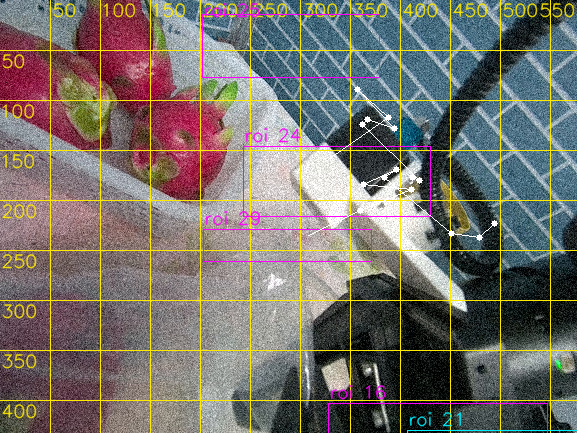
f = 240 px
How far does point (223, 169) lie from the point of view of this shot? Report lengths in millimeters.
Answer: approx. 290 millimetres
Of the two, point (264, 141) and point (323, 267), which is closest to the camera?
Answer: point (264, 141)
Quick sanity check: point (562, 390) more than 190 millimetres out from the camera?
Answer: nope
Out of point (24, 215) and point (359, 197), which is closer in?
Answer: point (359, 197)
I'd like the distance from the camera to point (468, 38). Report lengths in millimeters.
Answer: approx. 383 millimetres
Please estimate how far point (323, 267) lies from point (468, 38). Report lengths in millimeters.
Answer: approx. 410 millimetres
